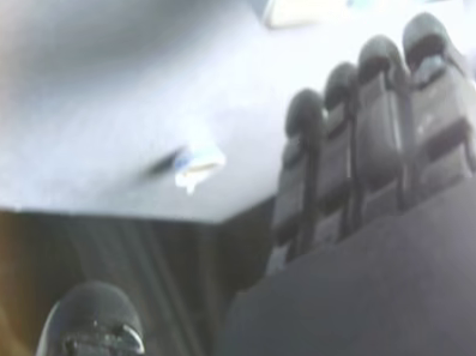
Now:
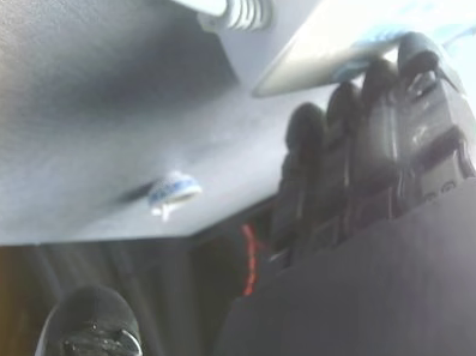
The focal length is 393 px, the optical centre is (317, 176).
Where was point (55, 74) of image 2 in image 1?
[76, 11]
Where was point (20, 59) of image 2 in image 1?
out of view
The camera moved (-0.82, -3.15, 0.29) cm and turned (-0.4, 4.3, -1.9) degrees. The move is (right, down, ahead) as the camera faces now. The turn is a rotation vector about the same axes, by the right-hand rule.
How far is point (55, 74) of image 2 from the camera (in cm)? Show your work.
Match in image 1: (76, 11)
Lens distortion: small
With the camera's turn undone = (76, 11) rotated by (0.4, -4.3, 1.9) degrees = (39, -10)
Parallax in y = -10 - 74 = -84 px
Pixels from centre = -10 - 176 = -186 px
Depth = (focal length * move down - pixels from centre * move ahead) / parallax = (393 * (-3.15) - (-186) * 0.29) / (-84) = (-1237.95 - (-53.94)) / (-84) = -1184.01 / (-84) = 14.1 cm
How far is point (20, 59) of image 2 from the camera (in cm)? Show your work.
Match in image 1: out of view, so can't triangulate
Depth by eye ≈ 12.6 cm
